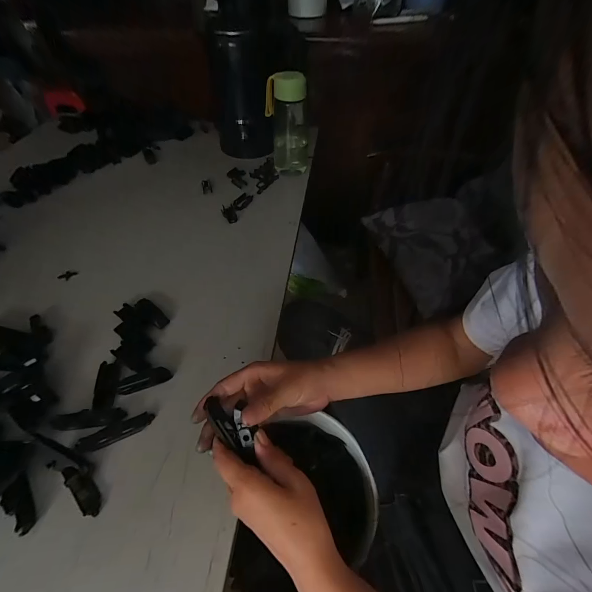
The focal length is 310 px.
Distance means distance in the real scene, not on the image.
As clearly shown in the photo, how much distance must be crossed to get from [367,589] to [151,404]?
0.961 feet

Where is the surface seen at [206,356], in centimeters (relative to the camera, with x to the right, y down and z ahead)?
(-12.5, 8.4, 43.2)

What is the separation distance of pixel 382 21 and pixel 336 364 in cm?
81.4

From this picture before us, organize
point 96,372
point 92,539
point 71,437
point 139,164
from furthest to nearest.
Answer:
point 139,164, point 96,372, point 71,437, point 92,539

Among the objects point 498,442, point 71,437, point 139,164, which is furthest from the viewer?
point 139,164

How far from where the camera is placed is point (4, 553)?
29.6 centimetres

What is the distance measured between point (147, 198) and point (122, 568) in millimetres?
608

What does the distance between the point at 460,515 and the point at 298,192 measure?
0.608 metres

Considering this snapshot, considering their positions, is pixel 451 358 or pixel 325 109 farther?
pixel 325 109

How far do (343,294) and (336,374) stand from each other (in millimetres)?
874

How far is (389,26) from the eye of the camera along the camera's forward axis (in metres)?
0.725

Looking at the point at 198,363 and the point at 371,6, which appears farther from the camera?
the point at 371,6

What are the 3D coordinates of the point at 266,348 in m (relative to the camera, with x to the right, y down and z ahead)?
(-0.043, 0.076, 0.443)

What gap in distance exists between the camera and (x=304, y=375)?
1.025ft

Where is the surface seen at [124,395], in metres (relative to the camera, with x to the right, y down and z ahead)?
(-0.218, 0.127, 0.392)

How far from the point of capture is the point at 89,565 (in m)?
0.295

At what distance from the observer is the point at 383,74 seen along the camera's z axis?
0.909m

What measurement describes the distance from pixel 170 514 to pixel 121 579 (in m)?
0.061

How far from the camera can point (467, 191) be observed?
86.0 cm

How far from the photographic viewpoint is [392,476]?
48.3 centimetres

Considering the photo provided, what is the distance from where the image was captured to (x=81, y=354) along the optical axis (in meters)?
0.428

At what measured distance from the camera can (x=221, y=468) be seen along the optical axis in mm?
270

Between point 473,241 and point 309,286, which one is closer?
point 473,241
